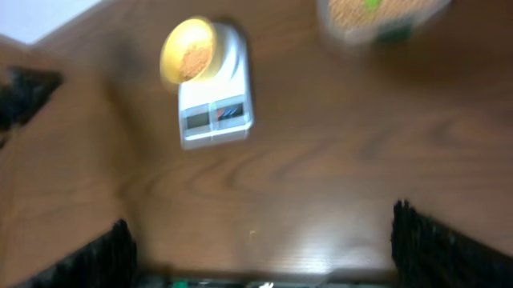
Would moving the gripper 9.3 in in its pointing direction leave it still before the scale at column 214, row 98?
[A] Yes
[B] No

A

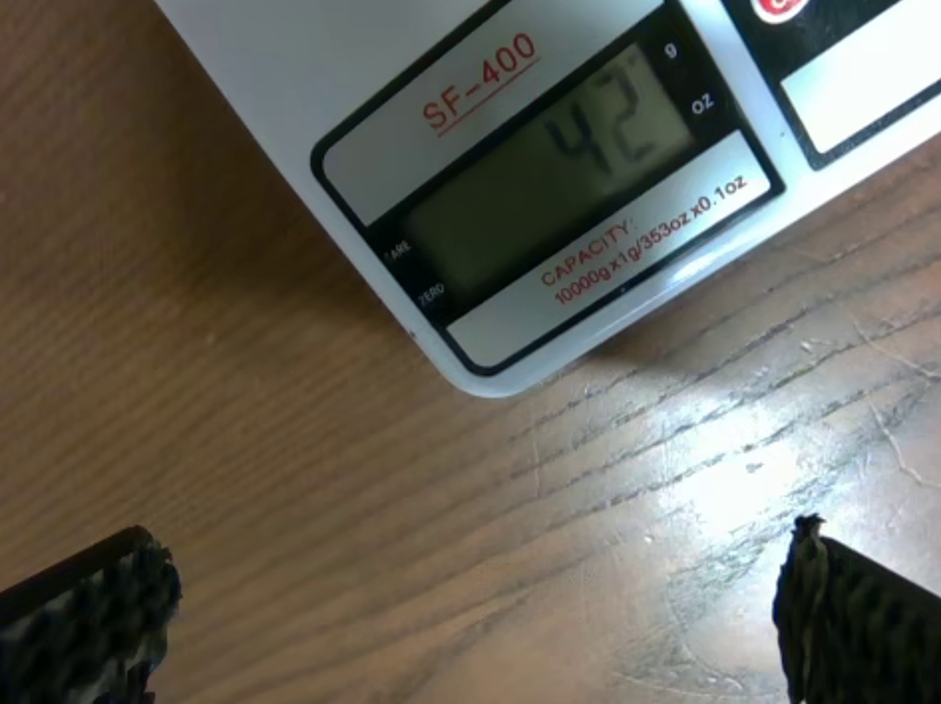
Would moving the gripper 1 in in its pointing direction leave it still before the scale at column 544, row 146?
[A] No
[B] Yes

B

